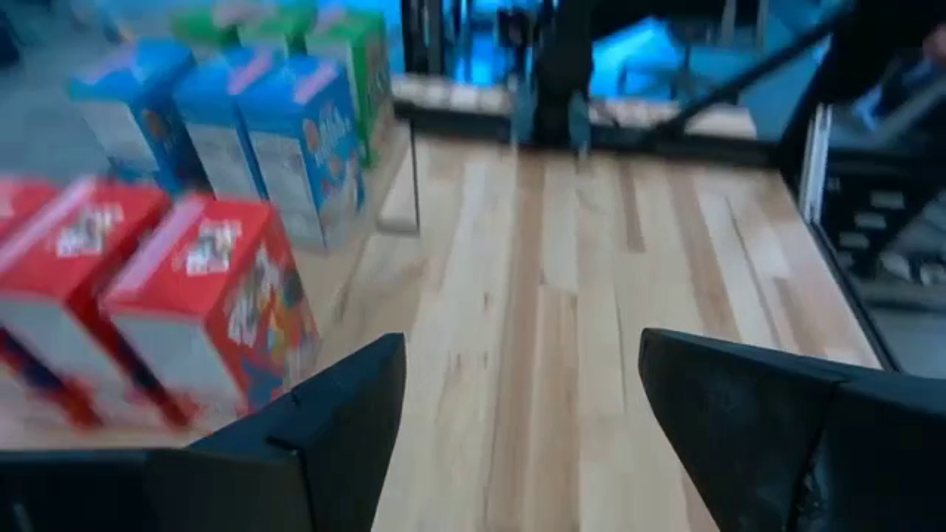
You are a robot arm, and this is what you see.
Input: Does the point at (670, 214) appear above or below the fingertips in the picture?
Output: Above.
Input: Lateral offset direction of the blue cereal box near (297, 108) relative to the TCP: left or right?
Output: left
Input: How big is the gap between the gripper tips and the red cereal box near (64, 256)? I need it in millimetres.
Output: 199
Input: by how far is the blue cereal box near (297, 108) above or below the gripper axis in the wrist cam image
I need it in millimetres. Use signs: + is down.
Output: -49
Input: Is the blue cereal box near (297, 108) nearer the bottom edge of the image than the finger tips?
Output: Nope.
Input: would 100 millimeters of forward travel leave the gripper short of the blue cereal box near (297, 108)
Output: Yep.
